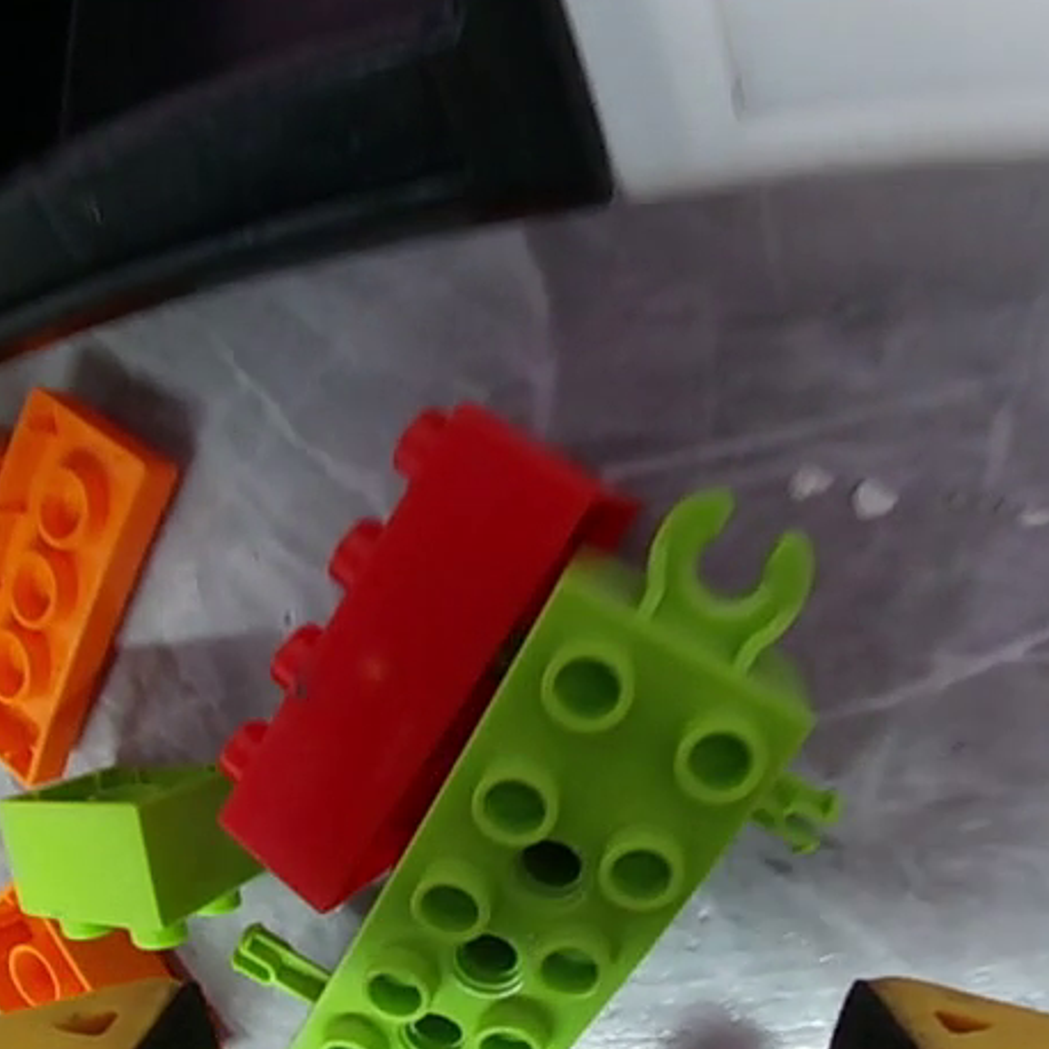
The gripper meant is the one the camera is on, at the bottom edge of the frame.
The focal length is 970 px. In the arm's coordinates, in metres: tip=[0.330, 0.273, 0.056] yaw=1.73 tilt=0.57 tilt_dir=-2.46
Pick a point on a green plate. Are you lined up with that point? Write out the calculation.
Green plate: pixel (562, 839)
Where the gripper would land: (577, 974)
Offset right in the picture ≈ -0.001 m
Offset up in the picture ≈ 0.017 m
Picture right, in the arm's axes = (cos(yaw), sin(yaw)) = (cos(1.73), sin(1.73)) = (-0.159, 0.987)
Picture up, in the arm's axes = (-sin(yaw), cos(yaw)) = (-0.987, -0.159)
Move = offset right × picture right + offset up × picture up = -0.001 × (-0.159, 0.987) + 0.017 × (-0.987, -0.159) = (-0.017, -0.004) m
New position = tip + move = (0.330, 0.273) + (-0.017, -0.004) = (0.313, 0.269) m
Length of the move = √((-0.017)² + (-0.004)²) = 0.017 m
Lined up (within 0.02 m)? 0.017 < 0.02, so yes
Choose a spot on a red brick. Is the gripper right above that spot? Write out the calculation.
Red brick: pixel (399, 658)
Where the gripper would land: (577, 974)
Offset right in the picture ≈ -0.021 m
Offset up in the picture ≈ 0.037 m
Picture right, in the arm's axes = (cos(yaw), sin(yaw)) = (cos(1.73), sin(1.73)) = (-0.159, 0.987)
Picture up, in the arm's axes = (-sin(yaw), cos(yaw)) = (-0.987, -0.159)
Move = offset right × picture right + offset up × picture up = -0.021 × (-0.159, 0.987) + 0.037 × (-0.987, -0.159) = (-0.033, -0.027) m
New position = tip + move = (0.330, 0.273) + (-0.033, -0.027) = (0.297, 0.246) m
Length of the move = √((-0.033)² + (-0.027)²) = 0.043 m
Lined up (within 0.02 m)? 0.043 ≥ 0.02, so no
